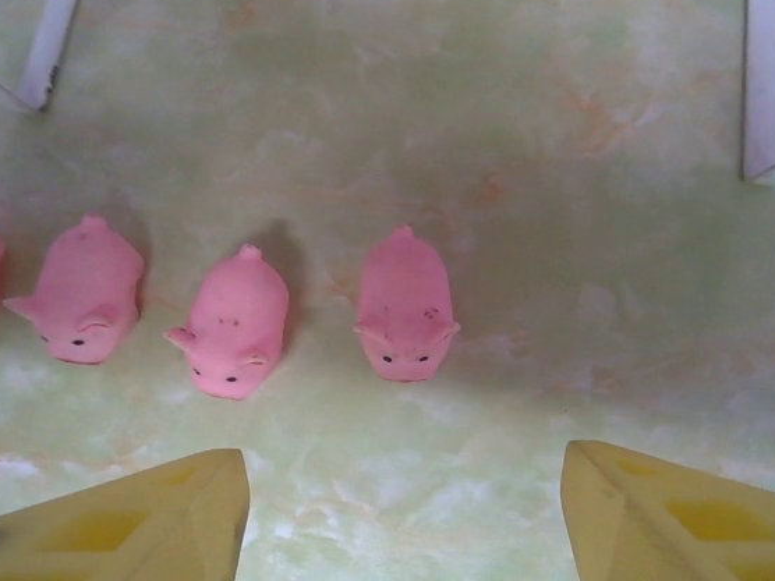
the pink pig toy located at (80, 307) width across - 3 cm
